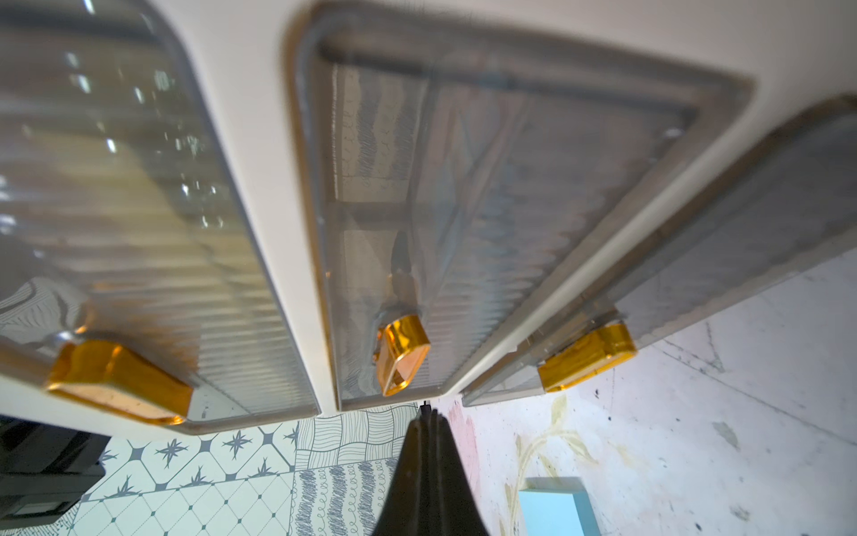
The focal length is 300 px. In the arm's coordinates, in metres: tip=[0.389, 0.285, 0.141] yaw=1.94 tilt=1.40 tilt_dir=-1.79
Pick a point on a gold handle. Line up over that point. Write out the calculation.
Gold handle: pixel (608, 350)
Where the gripper would land: (729, 408)
Offset right in the picture ≈ 0.006 m, ignoring height (the point only appears left of the landing spot because of the viewpoint)
Offset up in the picture ≈ 0.023 m
Picture right, in the arm's axes = (cos(yaw), sin(yaw)) = (cos(1.94), sin(1.94)) = (-0.361, 0.933)
Picture up, in the arm's axes = (-sin(yaw), cos(yaw)) = (-0.933, -0.361)
Move = offset right × picture right + offset up × picture up = 0.006 × (-0.361, 0.933) + 0.023 × (-0.933, -0.361) = (-0.024, -0.003) m
Goal = tip + move = (0.389, 0.285) + (-0.024, -0.003) = (0.365, 0.282) m
Distance to move = √((-0.024)² + (-0.003)²) = 0.024 m
Lined up before moving (within 0.02 m)? 0.024 ≥ 0.02, so no
